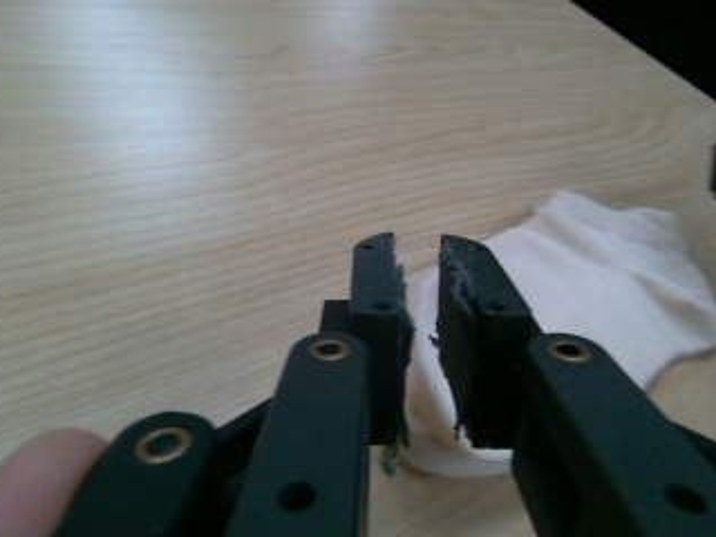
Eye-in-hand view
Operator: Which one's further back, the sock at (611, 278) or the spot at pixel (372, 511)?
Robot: the sock at (611, 278)
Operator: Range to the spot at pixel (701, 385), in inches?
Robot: about 7.9 in
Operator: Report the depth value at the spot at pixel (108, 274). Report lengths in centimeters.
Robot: about 16.0 cm
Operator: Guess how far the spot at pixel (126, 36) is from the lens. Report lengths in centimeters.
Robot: about 25.5 cm
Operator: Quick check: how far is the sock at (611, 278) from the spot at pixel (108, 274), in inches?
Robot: about 7.8 in
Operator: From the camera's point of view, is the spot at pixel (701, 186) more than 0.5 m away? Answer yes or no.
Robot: no
